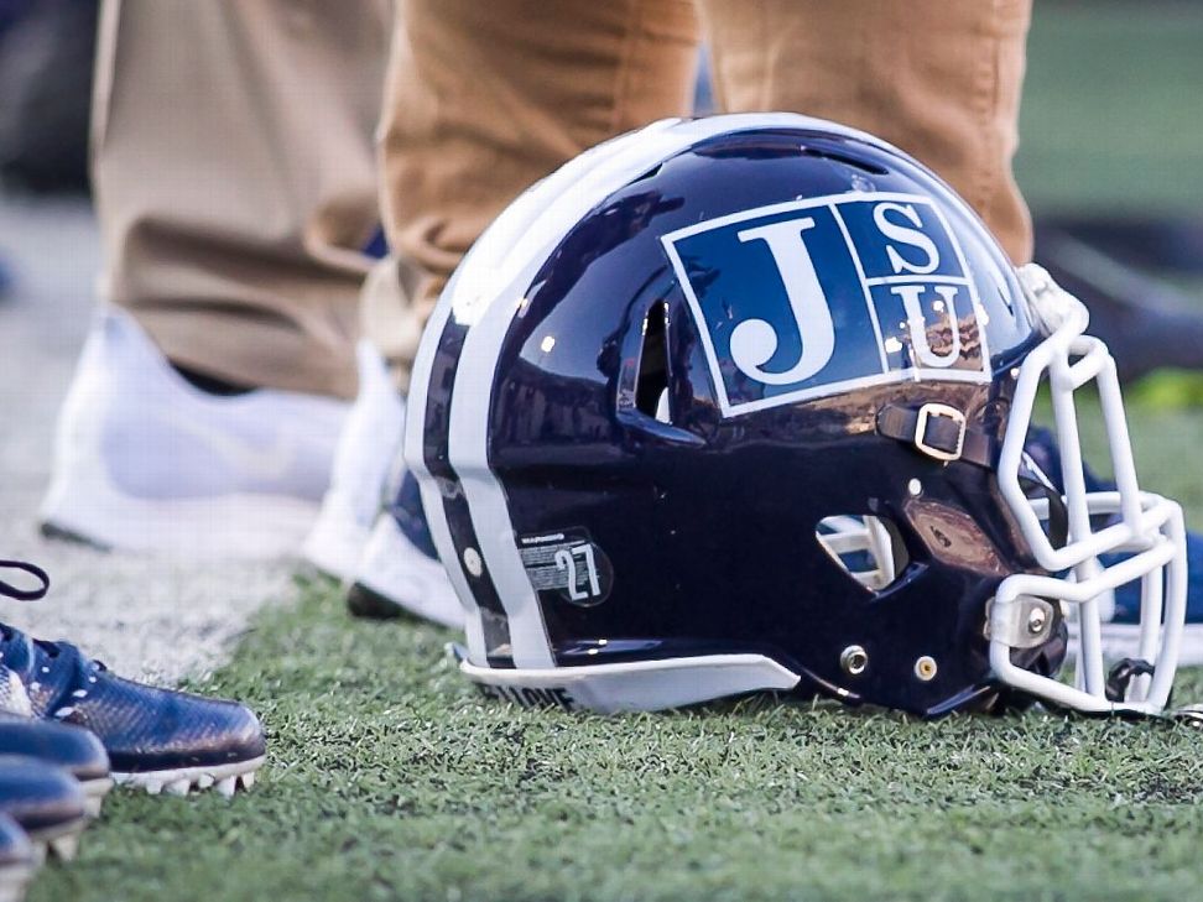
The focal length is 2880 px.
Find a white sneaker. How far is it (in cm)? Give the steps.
Location: (182, 458)
Opposite edges: (57, 428), (326, 486)
Size in pixels = sqrt((326 - 57)^2 + (486 - 428)^2) = 275 px
Actual size ≈ 14.4 cm
Depth = focal length * actual size / size in pixels = 2880 * 14.4 / 275 = 150.8 cm
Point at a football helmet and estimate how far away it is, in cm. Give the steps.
Location: (779, 442)
Opposite edges: (426, 333), (1182, 571)
Size in pixels = sqrt((1182 - 426)^2 + (571 - 333)^2) = 793 px
Actual size ≈ 31.3 cm
Depth = focal length * actual size / size in pixels = 2880 * 31.3 / 793 = 113.7 cm
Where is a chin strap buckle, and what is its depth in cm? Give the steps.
Location: (936, 432)
Opposite edges: (879, 413), (991, 452)
Size in pixels = sqrt((991 - 879)^2 + (452 - 413)^2) = 119 px
Actual size ≈ 4.7 cm
Depth = focal length * actual size / size in pixels = 2880 * 4.7 / 119 = 113.7 cm
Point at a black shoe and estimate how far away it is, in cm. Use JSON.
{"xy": [1175, 334], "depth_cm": 218.0}
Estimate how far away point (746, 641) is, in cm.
114.3
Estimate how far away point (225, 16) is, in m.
1.551
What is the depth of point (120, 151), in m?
1.559
